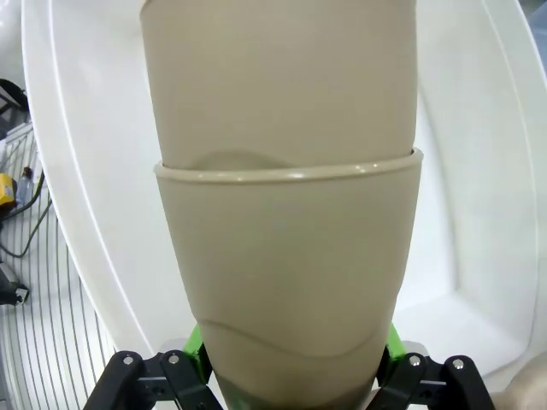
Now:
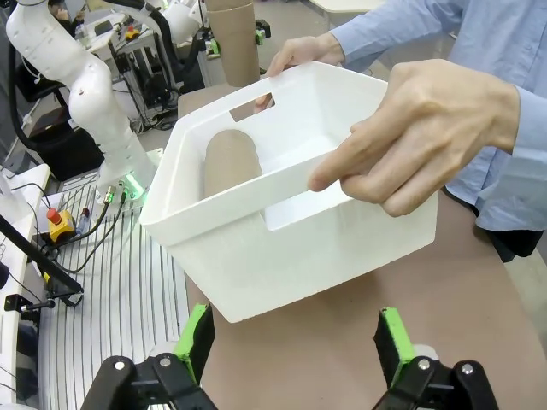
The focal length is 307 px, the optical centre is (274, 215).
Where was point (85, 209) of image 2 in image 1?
[27, 169]
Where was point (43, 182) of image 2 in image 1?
out of view
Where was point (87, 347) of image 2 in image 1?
[43, 355]
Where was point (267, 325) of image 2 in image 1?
hidden
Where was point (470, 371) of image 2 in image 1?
on the gripper
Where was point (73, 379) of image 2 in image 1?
[36, 391]
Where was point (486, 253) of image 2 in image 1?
out of view
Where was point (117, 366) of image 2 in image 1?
on the gripper
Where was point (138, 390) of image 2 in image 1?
on the gripper
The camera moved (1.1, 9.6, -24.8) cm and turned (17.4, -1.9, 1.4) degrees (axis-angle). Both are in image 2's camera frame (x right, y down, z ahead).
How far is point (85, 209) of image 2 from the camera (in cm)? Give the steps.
Match in image 1: (27, 169)
Lens distortion: too large to triangulate
Depth ~ 84.1 cm
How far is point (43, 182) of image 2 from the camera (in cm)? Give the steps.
Match in image 1: out of view, so can't triangulate
Depth ~ 81.9 cm
